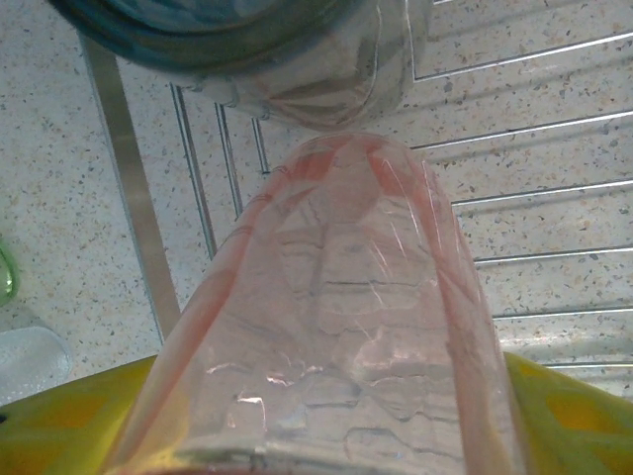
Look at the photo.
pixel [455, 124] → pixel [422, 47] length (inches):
1.6
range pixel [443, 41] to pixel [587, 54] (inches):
2.6
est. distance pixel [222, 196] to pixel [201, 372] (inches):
6.9
